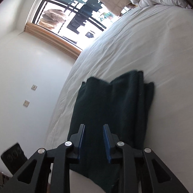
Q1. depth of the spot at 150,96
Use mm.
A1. 154

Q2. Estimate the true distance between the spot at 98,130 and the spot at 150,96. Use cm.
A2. 13.6

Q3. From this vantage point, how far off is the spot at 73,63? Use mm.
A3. 2220

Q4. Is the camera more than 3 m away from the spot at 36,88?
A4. no

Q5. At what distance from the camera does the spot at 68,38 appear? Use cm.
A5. 266.4

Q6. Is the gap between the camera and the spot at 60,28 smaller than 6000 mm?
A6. yes

